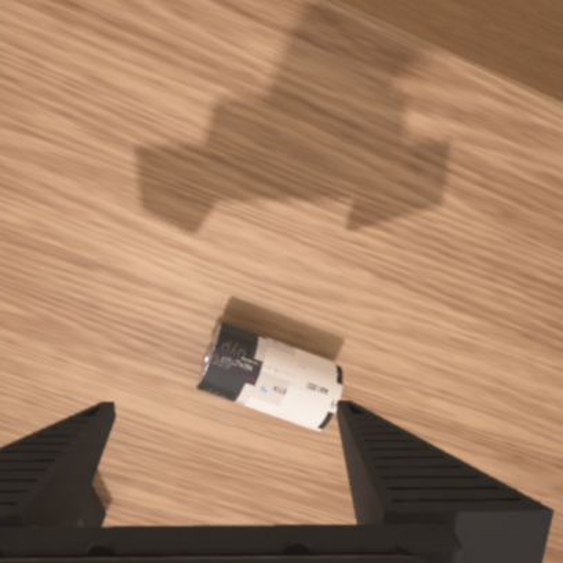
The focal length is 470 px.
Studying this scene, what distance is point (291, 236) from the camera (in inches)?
8.56

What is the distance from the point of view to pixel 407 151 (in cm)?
20.8

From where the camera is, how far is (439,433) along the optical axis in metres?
0.26

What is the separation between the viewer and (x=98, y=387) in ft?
0.78

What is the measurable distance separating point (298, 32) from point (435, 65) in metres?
0.06

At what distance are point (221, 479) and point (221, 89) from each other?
20.1cm

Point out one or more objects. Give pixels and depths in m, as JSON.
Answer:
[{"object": "battery", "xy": [271, 377], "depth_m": 0.205}]

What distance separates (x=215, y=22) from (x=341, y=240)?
107mm

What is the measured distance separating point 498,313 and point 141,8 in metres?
0.21

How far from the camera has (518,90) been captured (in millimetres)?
203

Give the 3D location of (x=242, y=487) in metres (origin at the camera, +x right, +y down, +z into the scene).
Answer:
(-0.022, 0.115, 0.261)

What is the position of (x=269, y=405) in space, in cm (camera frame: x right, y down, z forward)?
(-0.5, 5.5, 20.8)

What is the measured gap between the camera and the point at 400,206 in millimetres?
216

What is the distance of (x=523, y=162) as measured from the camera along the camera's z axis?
0.21 metres

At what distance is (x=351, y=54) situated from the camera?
0.637ft
